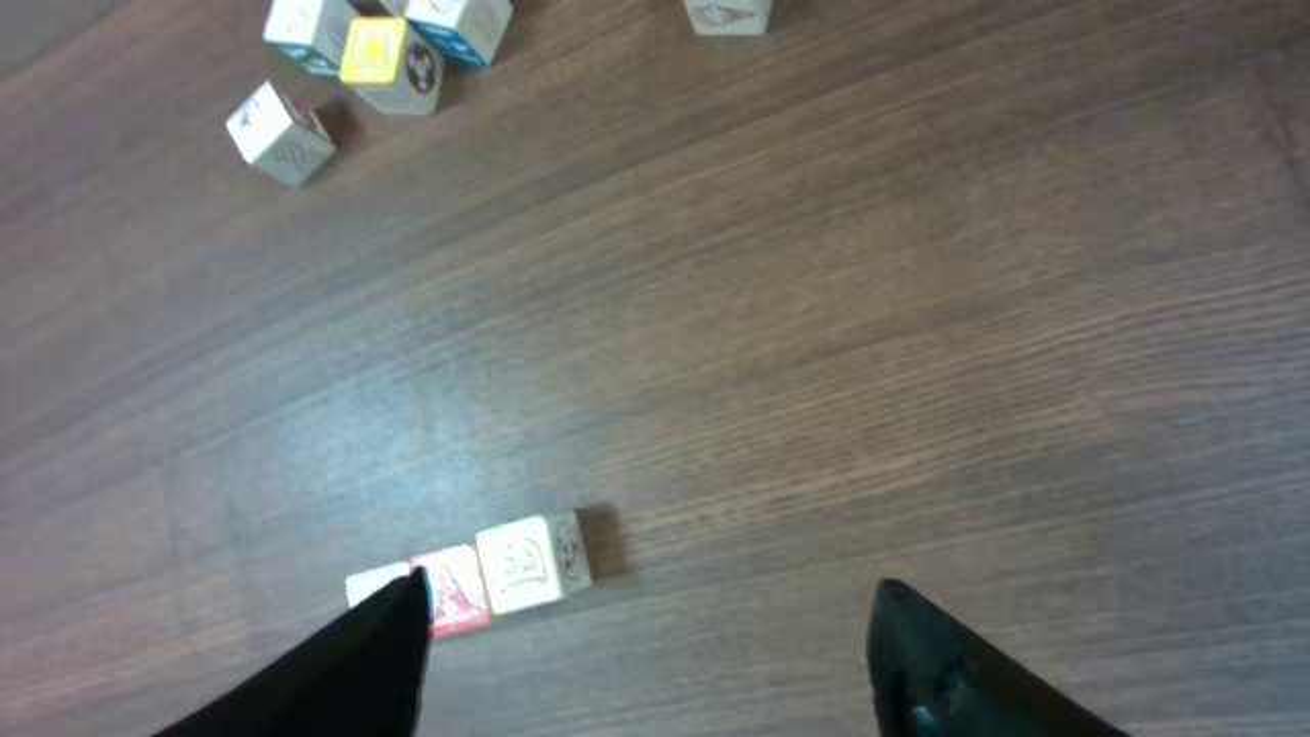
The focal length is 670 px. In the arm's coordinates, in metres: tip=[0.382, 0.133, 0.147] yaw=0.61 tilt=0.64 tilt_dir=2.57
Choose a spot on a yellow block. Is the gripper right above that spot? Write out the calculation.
Yellow block: at (371, 60)
Spot straight below the gripper: (766, 525)
Error right in the picture ≈ -0.162 m
Error up in the picture ≈ 0.196 m
Picture right, in the arm's axes = (cos(yaw), sin(yaw)) = (cos(0.61), sin(0.61)) = (0.820, 0.573)
Picture up, in the arm's axes = (-sin(yaw), cos(yaw)) = (-0.573, 0.820)
Move = error right × picture right + error up × picture up = -0.162 × (0.820, 0.573) + 0.196 × (-0.573, 0.820) = (-0.245, 0.068) m
New position = tip + move = (0.382, 0.133) + (-0.245, 0.068) = (0.137, 0.201) m
Length of the move = √((-0.245)² + 0.068²) = 0.254 m
Lined up (within 0.02 m)? 0.254 ≥ 0.02, so no
